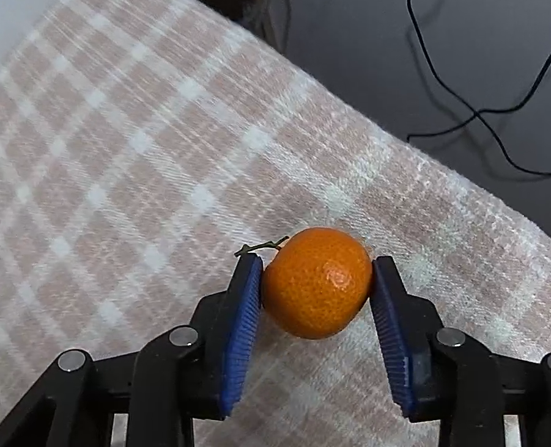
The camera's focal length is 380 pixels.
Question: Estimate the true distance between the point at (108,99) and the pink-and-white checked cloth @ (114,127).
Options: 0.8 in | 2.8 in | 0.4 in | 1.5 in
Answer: 0.8 in

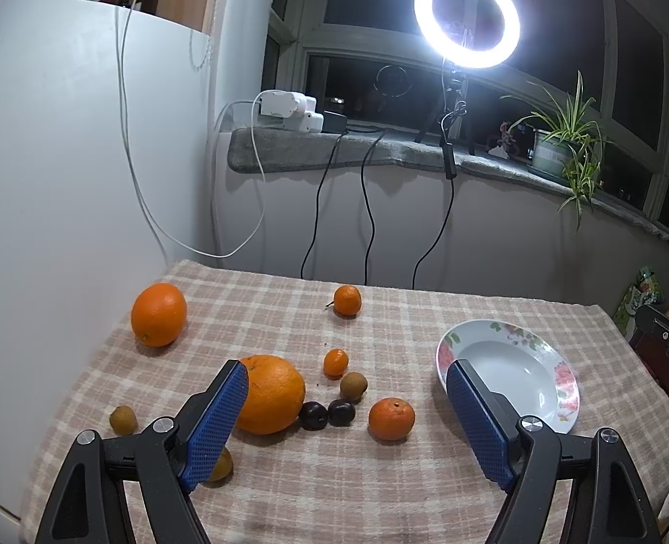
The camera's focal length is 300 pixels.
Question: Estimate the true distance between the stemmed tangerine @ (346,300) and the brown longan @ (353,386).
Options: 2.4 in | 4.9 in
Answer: 4.9 in

